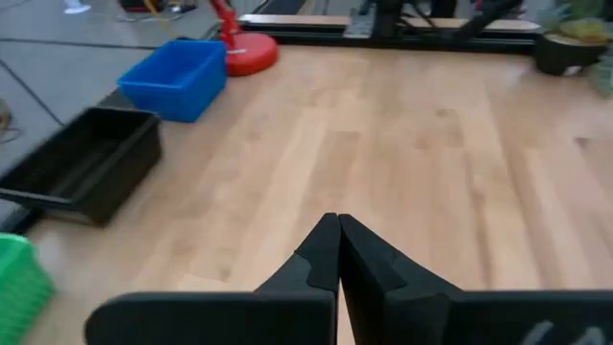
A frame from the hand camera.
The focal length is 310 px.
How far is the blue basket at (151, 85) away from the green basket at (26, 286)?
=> approx. 280 millimetres
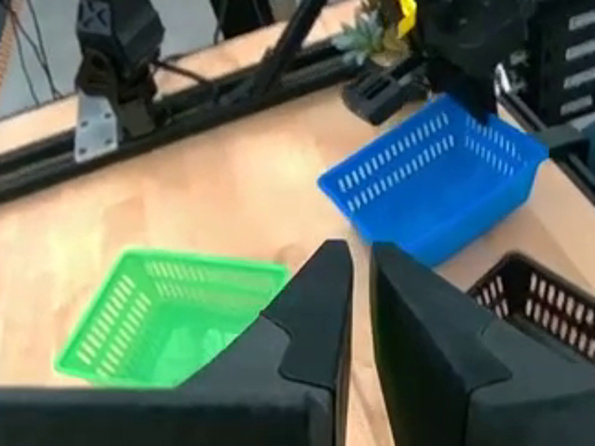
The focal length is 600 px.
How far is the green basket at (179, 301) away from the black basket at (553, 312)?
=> approx. 292 millimetres
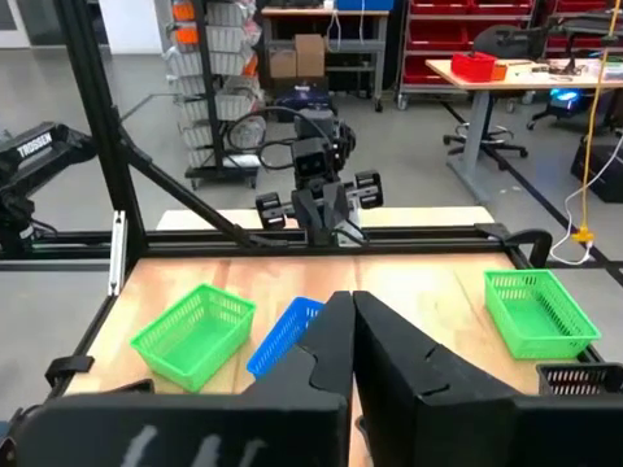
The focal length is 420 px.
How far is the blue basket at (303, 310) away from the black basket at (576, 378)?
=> approx. 369 millimetres
